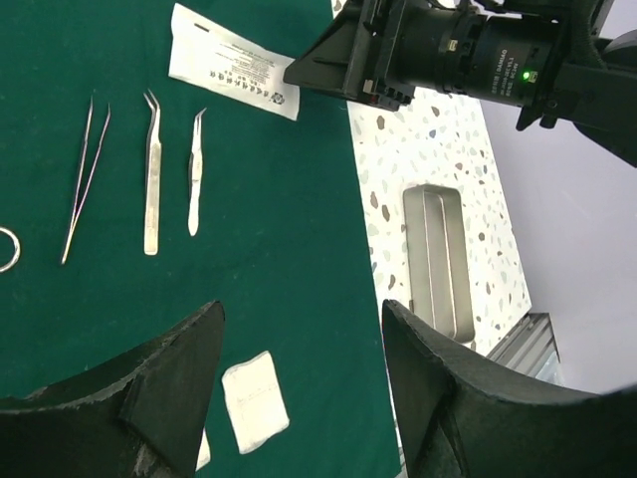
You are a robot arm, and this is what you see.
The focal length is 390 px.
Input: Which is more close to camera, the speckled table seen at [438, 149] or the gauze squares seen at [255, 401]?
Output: the gauze squares
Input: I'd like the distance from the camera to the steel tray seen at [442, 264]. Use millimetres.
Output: roughly 517 mm
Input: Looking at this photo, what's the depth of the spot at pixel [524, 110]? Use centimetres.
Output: roughly 27.5 cm
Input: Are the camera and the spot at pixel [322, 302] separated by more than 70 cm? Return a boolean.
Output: false
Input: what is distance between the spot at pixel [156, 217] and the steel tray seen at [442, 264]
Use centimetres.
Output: roughly 36.7 cm
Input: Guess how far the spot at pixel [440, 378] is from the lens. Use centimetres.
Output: roughly 8.2 cm
